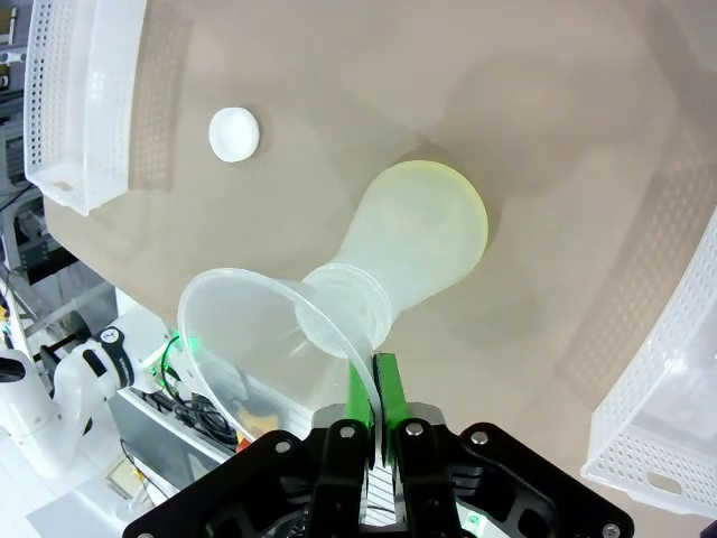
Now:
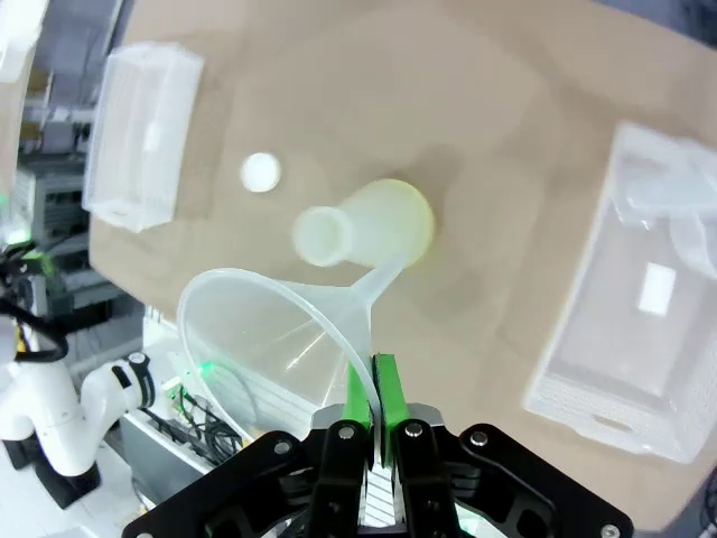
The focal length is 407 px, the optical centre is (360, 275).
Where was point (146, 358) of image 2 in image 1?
[120, 334]
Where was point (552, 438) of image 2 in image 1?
hidden
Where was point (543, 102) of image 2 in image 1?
[655, 76]
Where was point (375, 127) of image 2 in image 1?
[405, 77]
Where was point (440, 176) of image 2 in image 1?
[501, 161]
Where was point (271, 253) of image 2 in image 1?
[255, 242]
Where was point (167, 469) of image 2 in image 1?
[155, 435]
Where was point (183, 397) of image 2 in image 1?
[165, 371]
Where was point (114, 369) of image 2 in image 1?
[86, 354]
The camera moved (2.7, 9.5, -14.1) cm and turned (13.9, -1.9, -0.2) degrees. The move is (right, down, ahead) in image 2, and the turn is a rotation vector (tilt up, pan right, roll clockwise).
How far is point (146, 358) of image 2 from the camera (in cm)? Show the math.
Match in image 1: (120, 334)
Lens distortion: too large to triangulate
Estimated depth ~ 77.6 cm
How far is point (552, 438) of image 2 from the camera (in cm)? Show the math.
Match in image 1: hidden, so can't triangulate
Estimated depth ~ 42.4 cm
